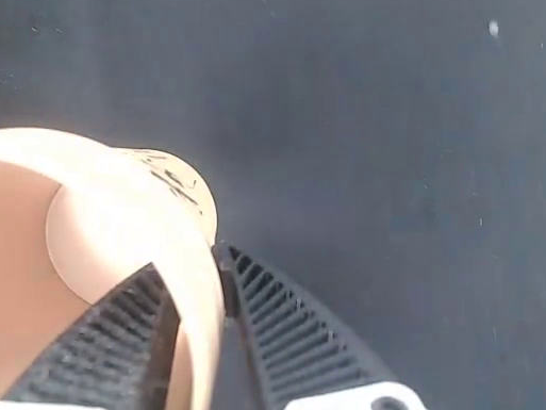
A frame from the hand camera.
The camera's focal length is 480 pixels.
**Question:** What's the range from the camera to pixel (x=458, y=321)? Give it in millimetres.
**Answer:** Around 320 mm.

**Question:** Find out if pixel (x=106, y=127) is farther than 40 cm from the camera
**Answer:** No.

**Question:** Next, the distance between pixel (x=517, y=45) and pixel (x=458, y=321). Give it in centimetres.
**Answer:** Around 18.5 cm.

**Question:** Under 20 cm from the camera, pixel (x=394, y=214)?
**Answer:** No.

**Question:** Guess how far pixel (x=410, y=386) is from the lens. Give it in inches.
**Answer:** Around 12.3 in.

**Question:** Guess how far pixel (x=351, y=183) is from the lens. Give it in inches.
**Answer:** Around 12.0 in.

